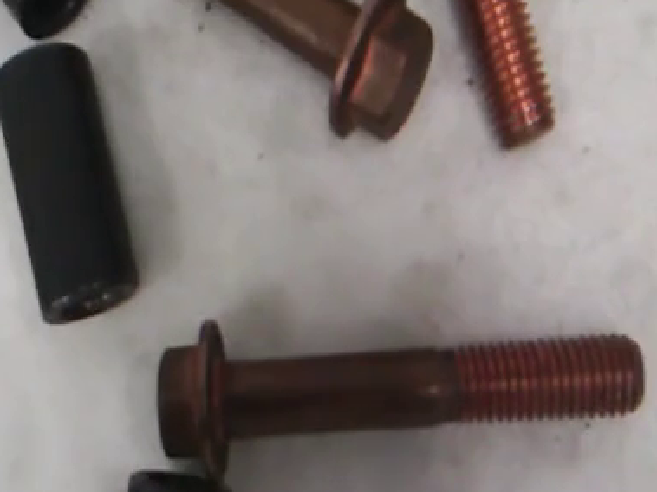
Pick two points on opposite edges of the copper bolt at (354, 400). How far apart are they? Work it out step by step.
Actual size ≈ 6.9 cm
Edges: (158, 400), (640, 400)
Apparent size = 640 − 158 = 482 px
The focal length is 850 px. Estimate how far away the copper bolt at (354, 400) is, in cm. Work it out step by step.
Depth = focal length × actual size ÷ apparent size = 850 × 6.9 ÷ 482 = 12.2 cm
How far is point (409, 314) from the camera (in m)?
0.133
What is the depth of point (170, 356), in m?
0.130
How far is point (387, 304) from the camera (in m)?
0.134
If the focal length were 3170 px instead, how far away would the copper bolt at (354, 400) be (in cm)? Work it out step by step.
Depth = focal length × actual size ÷ apparent size = 3170 × 6.9 ÷ 482 = 45.4 cm
